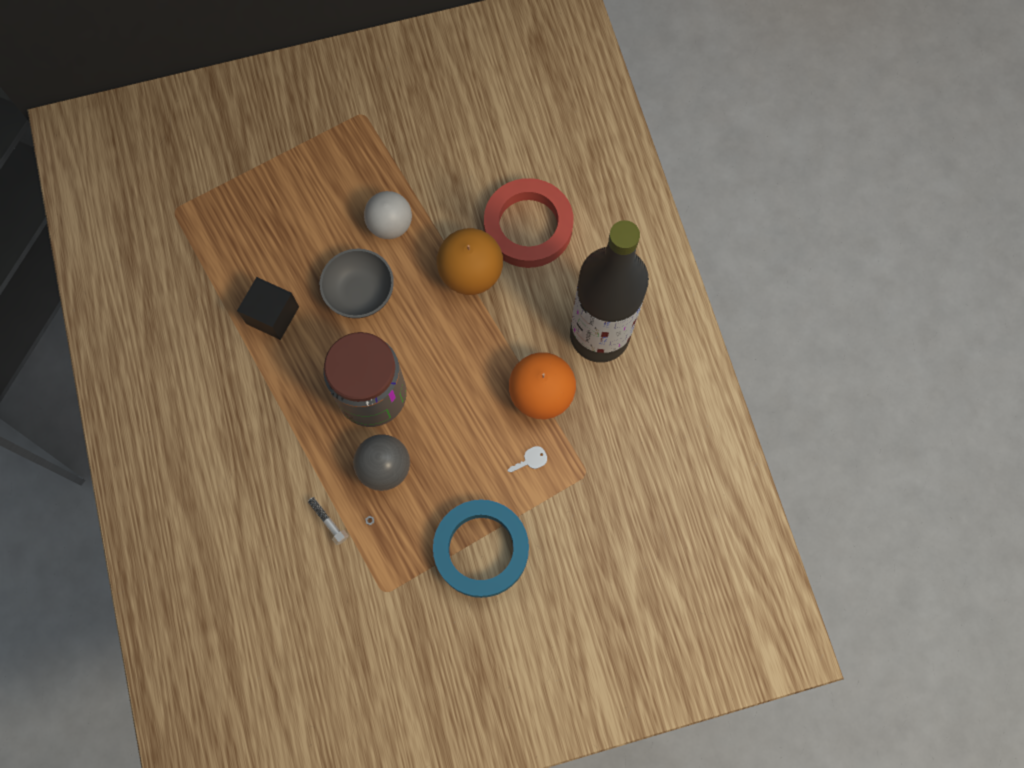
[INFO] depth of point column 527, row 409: 1.3 metres
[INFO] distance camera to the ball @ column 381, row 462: 1.2 metres
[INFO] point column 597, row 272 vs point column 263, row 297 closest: point column 597, row 272
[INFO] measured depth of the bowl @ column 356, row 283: 1.4 metres
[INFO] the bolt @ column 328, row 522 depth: 1.3 metres
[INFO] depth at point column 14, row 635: 2.1 metres
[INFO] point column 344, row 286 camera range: 1.4 metres
